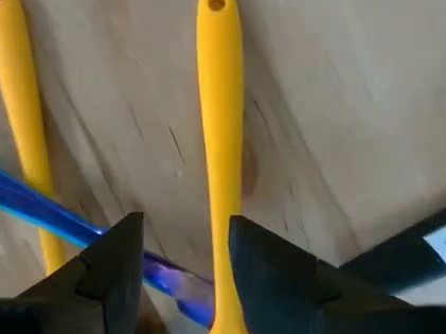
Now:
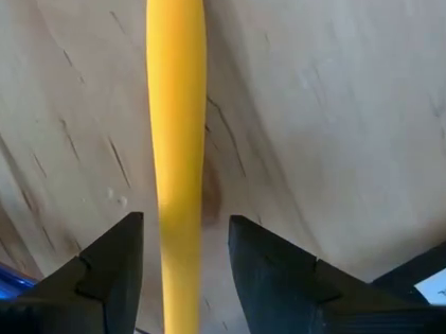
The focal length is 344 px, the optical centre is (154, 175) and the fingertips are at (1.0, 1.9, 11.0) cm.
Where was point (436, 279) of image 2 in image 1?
[443, 232]
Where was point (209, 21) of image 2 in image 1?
[246, 34]
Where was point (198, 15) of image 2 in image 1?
[236, 31]
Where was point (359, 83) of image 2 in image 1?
[371, 78]
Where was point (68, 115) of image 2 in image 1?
[136, 107]
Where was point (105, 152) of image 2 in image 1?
[164, 134]
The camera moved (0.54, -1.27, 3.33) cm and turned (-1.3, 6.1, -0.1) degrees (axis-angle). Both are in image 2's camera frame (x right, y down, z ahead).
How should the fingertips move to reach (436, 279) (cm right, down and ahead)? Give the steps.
Same point in image 1: (443, 232)
Lens distortion: small
Corrected for the turn = (443, 232) rotated by (1.3, -6.1, 0.1) degrees = (385, 220)
Parallax in y = 220 - 279 = -59 px
Pixels from centre = 220 - 175 = 45 px
Depth = (focal length * move down - pixels from centre * move ahead) / parallax = (344 * (-1.27) - 45 * 3.33) / (-59) = (-436.88 - 149.85) / (-59) = -586.73 / (-59) = 9.9 cm
Right of the camera = (x - centre x) * depth / focal length = (436 - 154) * 9.9 / 344 = 8.1 cm
Down from the camera = (y - centre y) * depth / focal length = (279 - 175) * 9.9 / 344 = 3.0 cm
From the fingertips = (right, down, depth) - fingertips = (8.1, 3.0, 9.9) - (1.0, 1.9, 11.0) = (7.1, 1.1, -1.1) cm
Between the fingers? no
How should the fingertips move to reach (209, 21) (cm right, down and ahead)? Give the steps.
Same point in image 1: (246, 34)
Lens distortion: small
Corrected for the turn = (246, 34) rotated by (1.3, -6.1, 0.1) degrees = (209, 28)
Parallax in y = 28 - 21 = 7 px, too small to triangulate
Depth ≈ 10.6 cm
Right of the camera = (x - centre x) * depth / focal length = (209 - 154) * 10.6 / 344 = 1.7 cm
Down from the camera = (y - centre y) * depth / focal length = (21 - 175) * 10.6 / 344 = -4.7 cm
From the fingertips = (right, down, depth) - fingertips = (1.7, -4.7, 10.6) - (1.0, 1.9, 11.0) = (0.7, -6.6, -0.4) cm
Between the fingers? no
